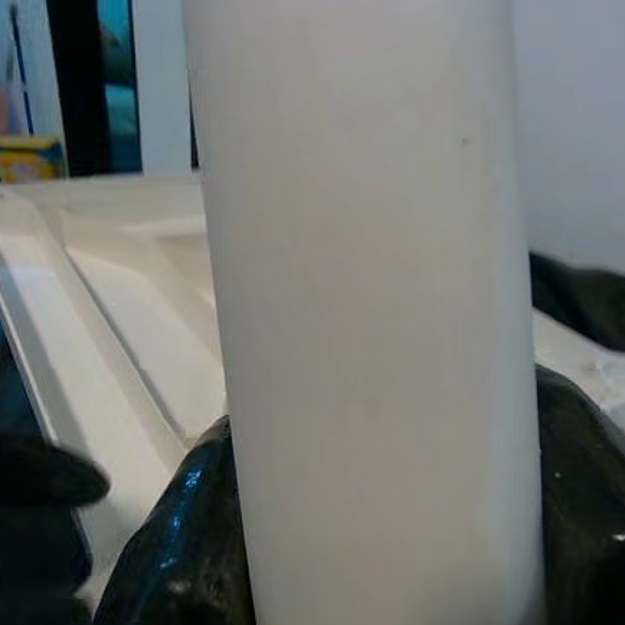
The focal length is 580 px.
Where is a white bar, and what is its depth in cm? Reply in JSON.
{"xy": [354, 118], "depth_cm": 5.6}
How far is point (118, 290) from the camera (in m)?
0.444
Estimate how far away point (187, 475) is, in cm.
7.1
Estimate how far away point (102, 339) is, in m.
0.385
